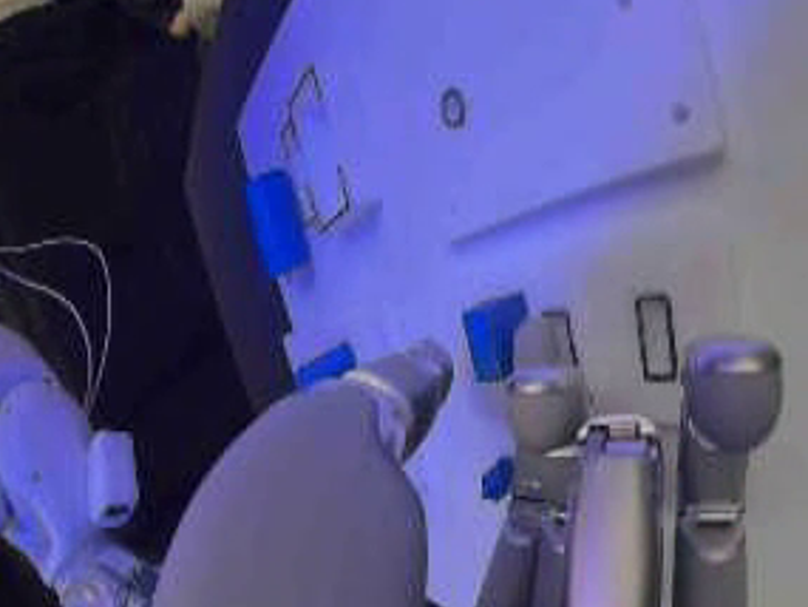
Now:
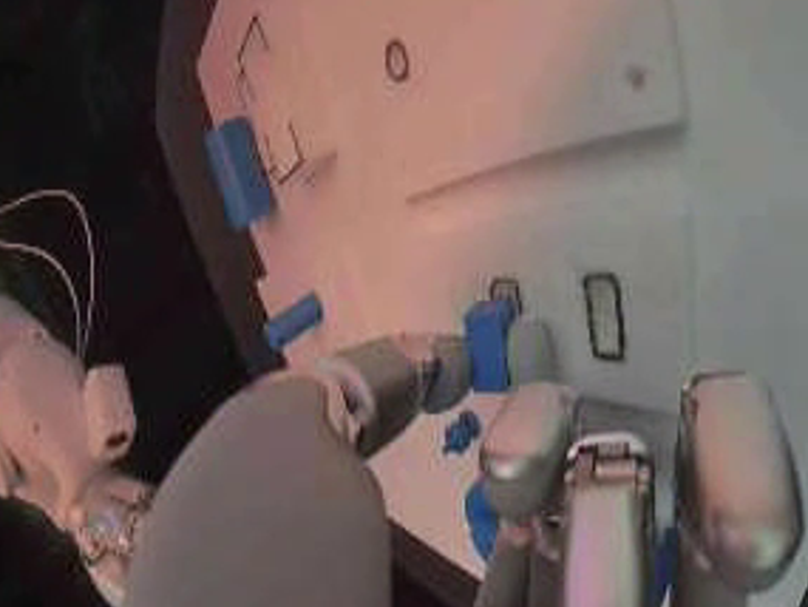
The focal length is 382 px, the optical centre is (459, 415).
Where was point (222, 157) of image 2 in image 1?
[258, 210]
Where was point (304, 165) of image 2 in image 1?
[347, 214]
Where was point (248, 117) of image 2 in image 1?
[288, 170]
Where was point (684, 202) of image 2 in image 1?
[725, 224]
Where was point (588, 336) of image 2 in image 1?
[639, 358]
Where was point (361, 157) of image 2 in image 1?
[407, 204]
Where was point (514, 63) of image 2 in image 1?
[568, 106]
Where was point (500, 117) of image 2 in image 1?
[554, 156]
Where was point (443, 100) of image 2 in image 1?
[498, 143]
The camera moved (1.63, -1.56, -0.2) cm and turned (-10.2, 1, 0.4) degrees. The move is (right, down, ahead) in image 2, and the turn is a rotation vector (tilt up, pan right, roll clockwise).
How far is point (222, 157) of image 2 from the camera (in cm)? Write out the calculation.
Match in image 1: (258, 210)
Lens distortion: too large to triangulate
Estimated depth ≈ 19.9 cm
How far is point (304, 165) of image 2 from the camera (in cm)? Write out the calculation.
Match in image 1: (347, 214)
Lens distortion: too large to triangulate
Estimated depth ≈ 16.1 cm
